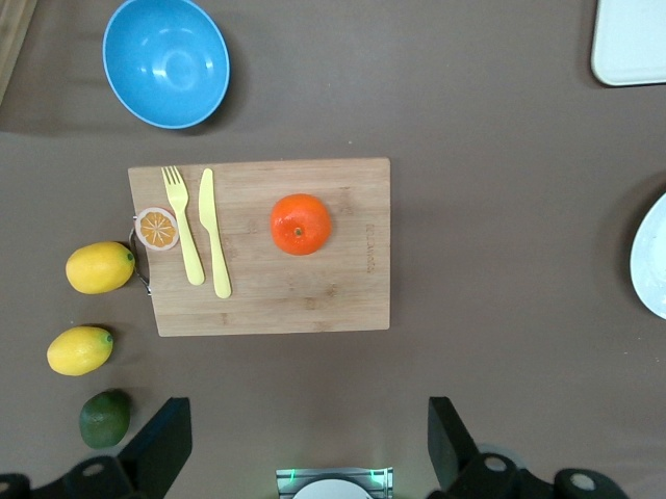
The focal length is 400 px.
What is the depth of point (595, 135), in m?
0.508
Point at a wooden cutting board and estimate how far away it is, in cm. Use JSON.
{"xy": [334, 288], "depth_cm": 55.4}
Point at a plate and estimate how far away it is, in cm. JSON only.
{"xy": [648, 250], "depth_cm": 54.1}
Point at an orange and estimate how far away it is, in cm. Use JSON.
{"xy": [299, 217], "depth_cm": 47.0}
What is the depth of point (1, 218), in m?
0.530
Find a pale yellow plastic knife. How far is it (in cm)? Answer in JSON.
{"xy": [206, 191], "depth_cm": 51.0}
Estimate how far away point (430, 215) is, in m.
0.536
